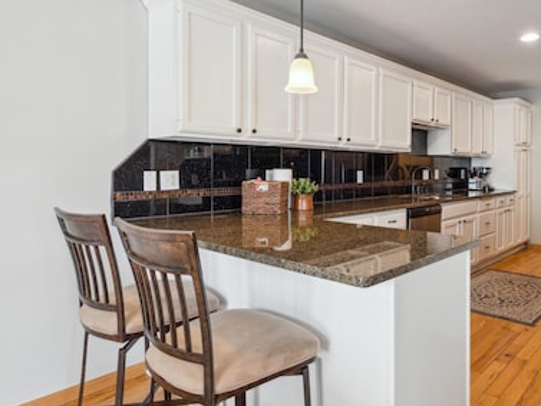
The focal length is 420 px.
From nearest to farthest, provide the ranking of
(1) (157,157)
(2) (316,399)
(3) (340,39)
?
(2) (316,399) < (1) (157,157) < (3) (340,39)

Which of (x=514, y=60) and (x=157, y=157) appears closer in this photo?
(x=157, y=157)

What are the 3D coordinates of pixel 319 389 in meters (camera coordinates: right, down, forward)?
(0.18, 0.65, 1.51)

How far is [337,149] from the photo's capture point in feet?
11.9

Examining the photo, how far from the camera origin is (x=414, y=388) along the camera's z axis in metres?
1.35

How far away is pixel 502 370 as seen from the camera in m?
2.34

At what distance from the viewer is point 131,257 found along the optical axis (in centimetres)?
134

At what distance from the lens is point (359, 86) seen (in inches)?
131

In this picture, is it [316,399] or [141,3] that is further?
[141,3]

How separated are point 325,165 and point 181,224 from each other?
5.38 ft

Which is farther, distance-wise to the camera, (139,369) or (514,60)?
(514,60)

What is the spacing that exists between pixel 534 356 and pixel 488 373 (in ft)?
1.39

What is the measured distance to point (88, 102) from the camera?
2369 mm

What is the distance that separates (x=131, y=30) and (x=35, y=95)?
2.04 feet

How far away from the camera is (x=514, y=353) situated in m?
2.53

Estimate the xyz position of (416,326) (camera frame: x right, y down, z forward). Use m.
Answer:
(0.48, 0.40, 1.35)

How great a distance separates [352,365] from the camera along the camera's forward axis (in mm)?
1386

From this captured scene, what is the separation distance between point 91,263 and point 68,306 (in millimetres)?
862

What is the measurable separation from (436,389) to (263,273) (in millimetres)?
775

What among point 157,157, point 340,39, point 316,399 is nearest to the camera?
point 316,399

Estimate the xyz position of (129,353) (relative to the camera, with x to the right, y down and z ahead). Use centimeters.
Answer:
(-78, 85, 264)

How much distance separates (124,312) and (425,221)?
8.83 feet

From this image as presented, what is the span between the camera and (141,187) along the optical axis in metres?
2.57
